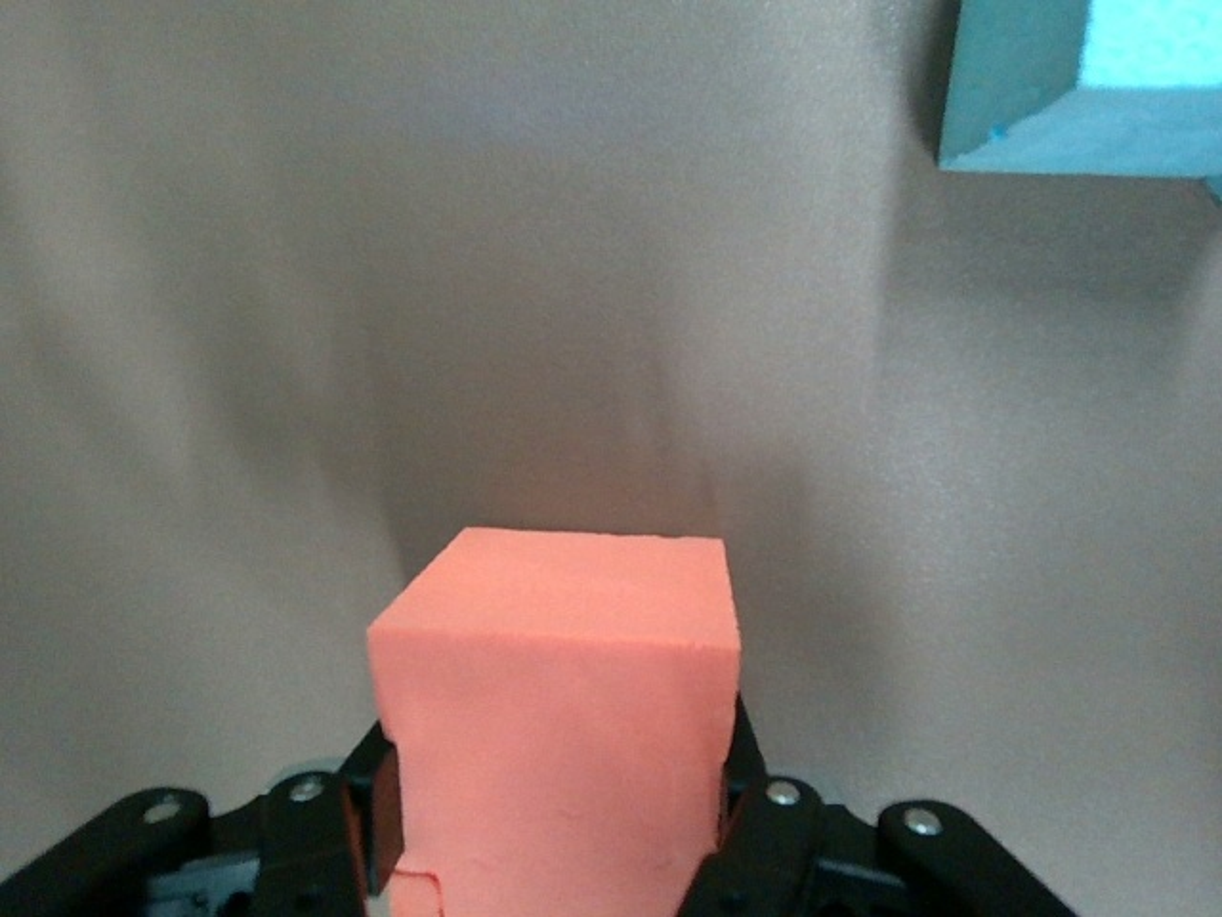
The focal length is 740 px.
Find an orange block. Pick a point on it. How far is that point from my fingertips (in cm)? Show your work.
Where the fingertips would meet: pixel (570, 746), depth ≈ 16.4 cm
Orange block: pixel (558, 667), depth ≈ 11.7 cm
Forward = object depth − fingertip depth = 11.7 − 16.4 = -4.7 cm
Right of the fingertips ≈ 0.1 cm
Down from the fingertips ≈ -3.0 cm
Distance = √(forward² + right² + down²) = √((-4.7)² + 0.1² + (-3.0)²) = 5.6 cm
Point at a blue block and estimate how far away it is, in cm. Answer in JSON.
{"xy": [1089, 86], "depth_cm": 9.4}
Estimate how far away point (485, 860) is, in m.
0.127
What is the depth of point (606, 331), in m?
0.167
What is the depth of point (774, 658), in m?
0.177
